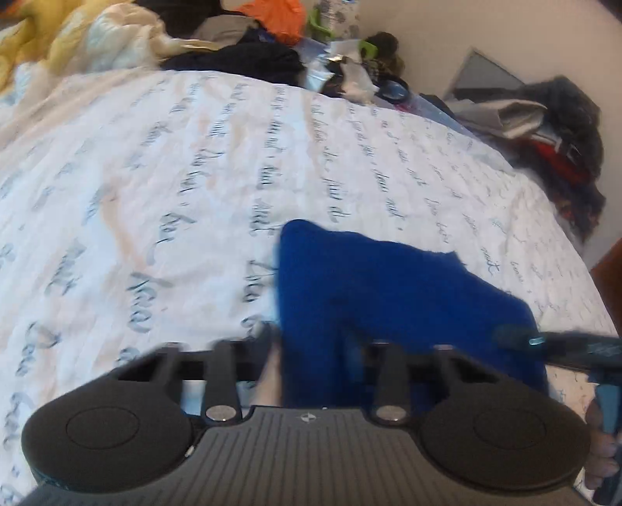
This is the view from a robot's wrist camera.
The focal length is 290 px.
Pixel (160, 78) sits 37.2 cm from the camera.
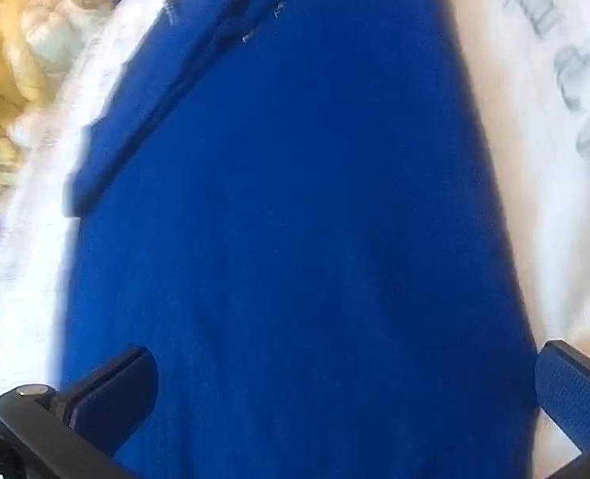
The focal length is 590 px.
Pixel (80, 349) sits 44.6 cm from the camera.
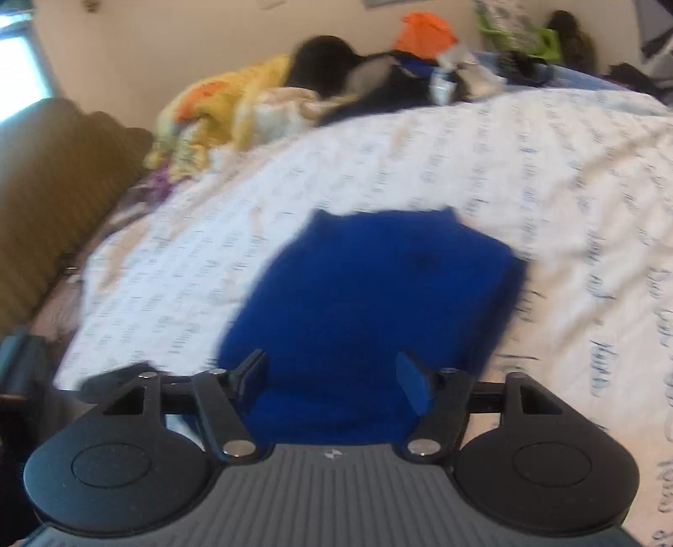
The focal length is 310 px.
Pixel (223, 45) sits 155.6 cm from the camera.
